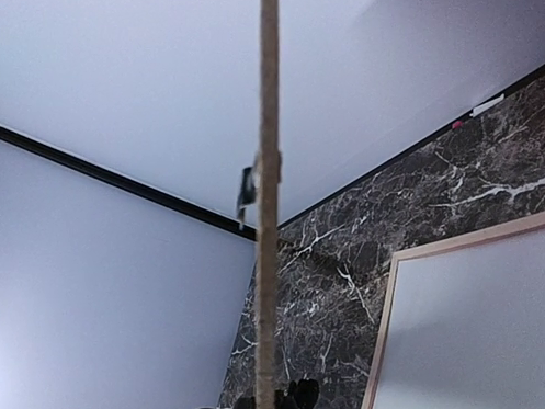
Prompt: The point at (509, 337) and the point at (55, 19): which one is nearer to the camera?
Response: the point at (509, 337)

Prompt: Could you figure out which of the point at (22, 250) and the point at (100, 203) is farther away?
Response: the point at (100, 203)

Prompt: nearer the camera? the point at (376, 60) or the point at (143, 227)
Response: the point at (376, 60)

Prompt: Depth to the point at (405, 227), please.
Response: 53.6 cm

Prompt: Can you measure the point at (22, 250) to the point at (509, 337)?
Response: 108.8 cm

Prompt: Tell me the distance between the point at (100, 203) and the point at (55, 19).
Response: 60.1 cm

